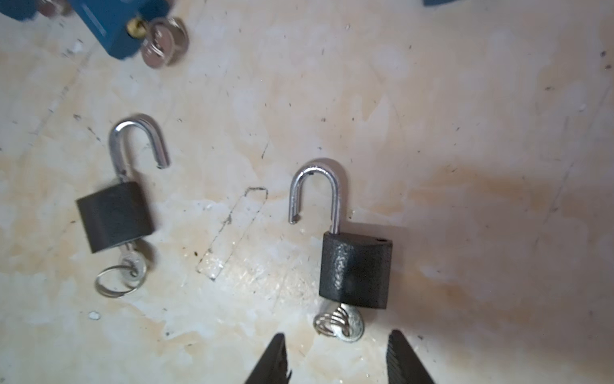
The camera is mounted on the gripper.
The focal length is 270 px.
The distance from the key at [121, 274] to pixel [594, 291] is 22.8 cm.
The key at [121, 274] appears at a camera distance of 15.5 cm.
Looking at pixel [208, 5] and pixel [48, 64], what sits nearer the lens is pixel [208, 5].
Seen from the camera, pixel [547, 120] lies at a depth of 10.5 cm.
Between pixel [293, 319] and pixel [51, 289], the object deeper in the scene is pixel [51, 289].
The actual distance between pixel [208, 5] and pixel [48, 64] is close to 10.1 cm.
